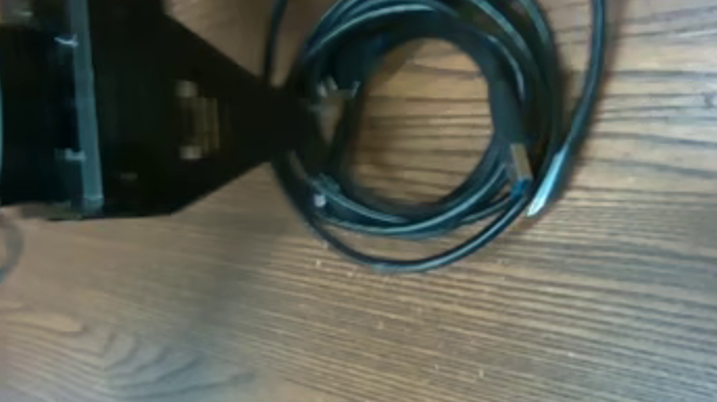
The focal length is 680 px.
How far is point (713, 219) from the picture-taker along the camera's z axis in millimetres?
224

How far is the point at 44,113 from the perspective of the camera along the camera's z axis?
0.634 feet

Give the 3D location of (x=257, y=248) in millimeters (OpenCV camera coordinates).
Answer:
(-55, 26, 367)

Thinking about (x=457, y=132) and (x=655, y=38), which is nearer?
(x=655, y=38)

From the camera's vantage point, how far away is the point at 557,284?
262 millimetres

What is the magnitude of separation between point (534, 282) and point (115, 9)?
0.589ft

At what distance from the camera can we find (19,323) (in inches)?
22.17

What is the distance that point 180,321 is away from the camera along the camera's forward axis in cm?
42.0

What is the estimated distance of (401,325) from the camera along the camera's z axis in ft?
1.025

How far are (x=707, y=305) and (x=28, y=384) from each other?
54.2 cm

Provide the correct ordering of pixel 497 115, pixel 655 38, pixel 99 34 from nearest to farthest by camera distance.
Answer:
pixel 99 34
pixel 655 38
pixel 497 115

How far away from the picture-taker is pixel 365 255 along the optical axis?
0.320 meters

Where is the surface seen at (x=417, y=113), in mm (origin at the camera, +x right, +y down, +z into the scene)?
(26, -37, 292)

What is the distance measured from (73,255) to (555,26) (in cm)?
38.1

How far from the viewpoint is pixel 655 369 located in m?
0.242

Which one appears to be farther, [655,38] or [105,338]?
[105,338]

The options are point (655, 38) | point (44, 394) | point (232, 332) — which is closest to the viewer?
point (655, 38)

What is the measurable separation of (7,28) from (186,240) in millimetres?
220

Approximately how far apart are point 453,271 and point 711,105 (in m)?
0.120

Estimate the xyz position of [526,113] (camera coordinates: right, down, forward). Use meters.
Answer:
(0.062, -0.032, 0.251)

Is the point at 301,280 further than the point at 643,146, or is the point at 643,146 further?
the point at 301,280

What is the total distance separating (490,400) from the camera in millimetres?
287

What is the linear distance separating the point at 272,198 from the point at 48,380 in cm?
31.7
